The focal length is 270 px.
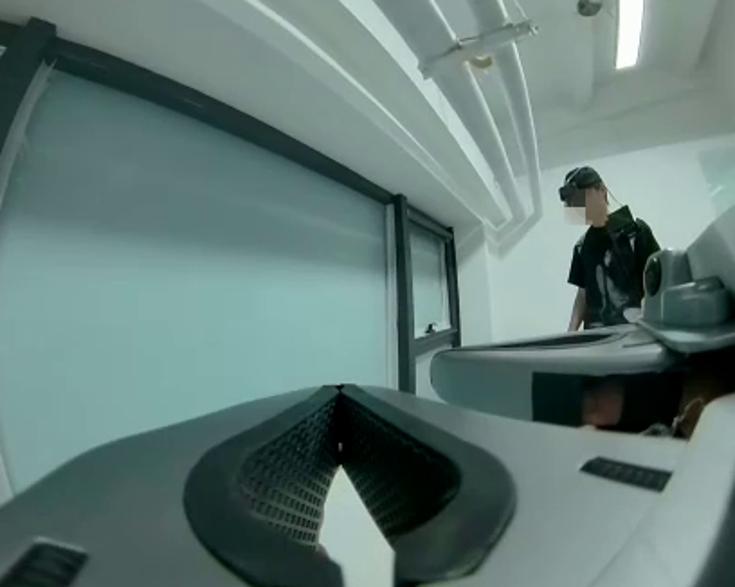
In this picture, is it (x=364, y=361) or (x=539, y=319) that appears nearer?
(x=364, y=361)

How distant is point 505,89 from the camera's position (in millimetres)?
900

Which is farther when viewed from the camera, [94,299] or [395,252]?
[395,252]

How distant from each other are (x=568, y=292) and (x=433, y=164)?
86.76 inches

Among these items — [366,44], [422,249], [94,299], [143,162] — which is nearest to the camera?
[94,299]

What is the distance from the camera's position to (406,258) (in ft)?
4.866

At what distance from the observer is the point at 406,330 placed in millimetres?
1473

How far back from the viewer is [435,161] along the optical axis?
135.8 cm

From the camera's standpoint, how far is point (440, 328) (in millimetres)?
2073

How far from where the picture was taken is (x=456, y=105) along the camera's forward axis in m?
0.996

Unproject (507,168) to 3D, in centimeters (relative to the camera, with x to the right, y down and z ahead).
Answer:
(94.9, -80.8, 160.9)

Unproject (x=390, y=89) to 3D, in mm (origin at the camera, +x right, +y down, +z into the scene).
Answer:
(106, -806, 903)

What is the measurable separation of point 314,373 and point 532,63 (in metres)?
3.235

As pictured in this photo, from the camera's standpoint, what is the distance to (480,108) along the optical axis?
1.022 meters

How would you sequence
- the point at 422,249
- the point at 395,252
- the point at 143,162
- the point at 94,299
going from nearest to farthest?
the point at 94,299 → the point at 143,162 → the point at 395,252 → the point at 422,249

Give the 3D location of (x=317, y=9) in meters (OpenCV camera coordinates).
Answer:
(-0.127, -0.829, 0.538)

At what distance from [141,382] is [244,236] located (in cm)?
51.9

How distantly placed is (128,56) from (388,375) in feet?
5.508

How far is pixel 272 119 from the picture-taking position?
78.0 centimetres

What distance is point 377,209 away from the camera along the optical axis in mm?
1472

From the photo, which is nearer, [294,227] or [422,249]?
[294,227]

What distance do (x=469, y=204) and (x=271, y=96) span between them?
1.507 m

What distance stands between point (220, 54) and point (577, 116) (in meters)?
3.646
